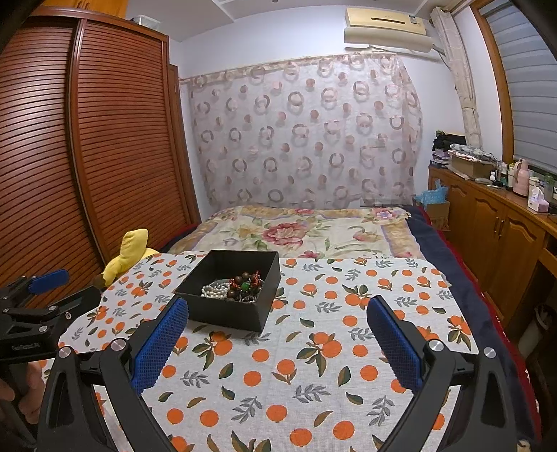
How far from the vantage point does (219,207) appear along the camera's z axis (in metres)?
2.44

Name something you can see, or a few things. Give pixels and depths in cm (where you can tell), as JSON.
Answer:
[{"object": "beads", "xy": [244, 282], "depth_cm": 33.1}, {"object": "box", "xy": [228, 312], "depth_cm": 27.2}, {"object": "slatted wooden wardrobe", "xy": [81, 156]}]

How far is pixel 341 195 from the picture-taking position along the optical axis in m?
2.14

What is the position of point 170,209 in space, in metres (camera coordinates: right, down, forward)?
(-0.661, -0.107, 1.239)

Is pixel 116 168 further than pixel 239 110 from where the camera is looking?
No

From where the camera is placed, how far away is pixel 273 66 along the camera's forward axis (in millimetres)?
1759

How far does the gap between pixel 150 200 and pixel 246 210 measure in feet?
2.24

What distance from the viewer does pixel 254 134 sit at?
2.06 metres

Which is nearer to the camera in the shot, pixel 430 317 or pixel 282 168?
pixel 430 317

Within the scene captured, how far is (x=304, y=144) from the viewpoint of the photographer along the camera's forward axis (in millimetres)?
2018

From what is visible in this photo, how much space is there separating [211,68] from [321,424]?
2.66m

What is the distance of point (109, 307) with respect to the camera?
0.33m

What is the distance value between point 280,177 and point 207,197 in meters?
0.88

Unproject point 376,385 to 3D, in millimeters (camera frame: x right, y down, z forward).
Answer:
(108, 171, 177)

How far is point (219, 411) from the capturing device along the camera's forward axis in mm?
167

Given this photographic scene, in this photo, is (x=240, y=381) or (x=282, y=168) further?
(x=282, y=168)

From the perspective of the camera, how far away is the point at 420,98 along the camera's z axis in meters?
1.57
